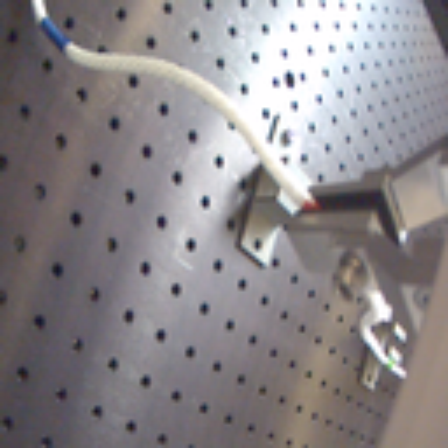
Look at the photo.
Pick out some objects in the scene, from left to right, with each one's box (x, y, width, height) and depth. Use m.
1. metal bracket: [238, 116, 74, 150]; 0.267 m
2. metal bracket: [360, 329, 28, 63]; 0.372 m

